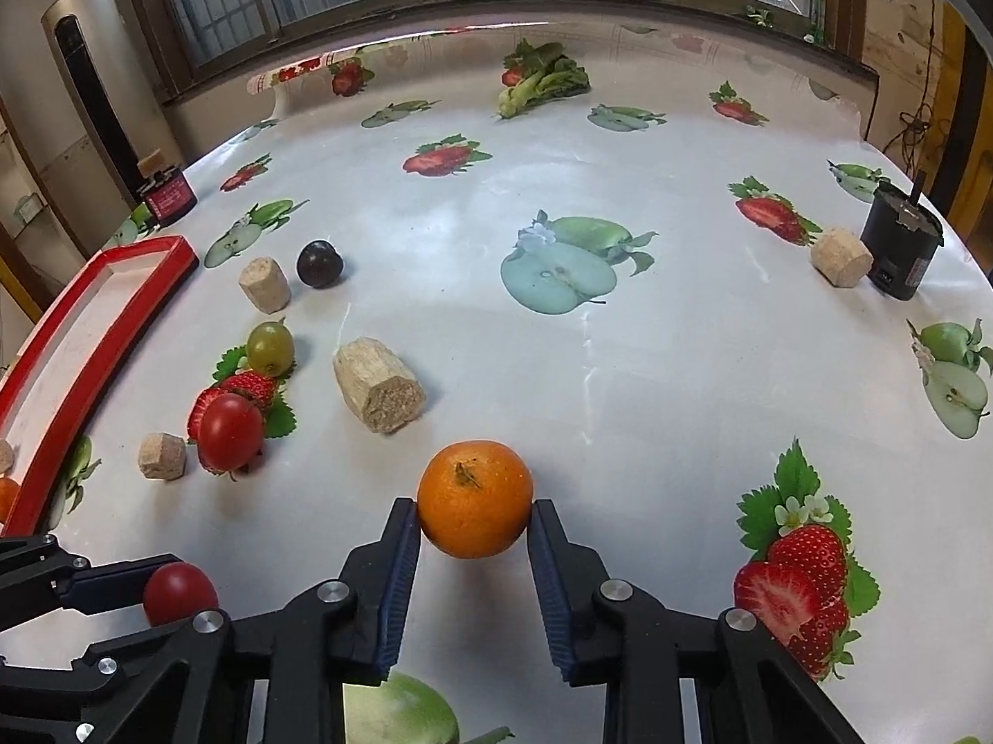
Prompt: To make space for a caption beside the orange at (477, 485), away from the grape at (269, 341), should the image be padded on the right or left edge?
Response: right

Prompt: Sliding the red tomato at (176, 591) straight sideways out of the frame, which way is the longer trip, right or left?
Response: right

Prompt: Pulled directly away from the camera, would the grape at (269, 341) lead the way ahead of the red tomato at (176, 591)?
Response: yes

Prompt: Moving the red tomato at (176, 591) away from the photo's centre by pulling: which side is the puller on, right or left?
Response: left

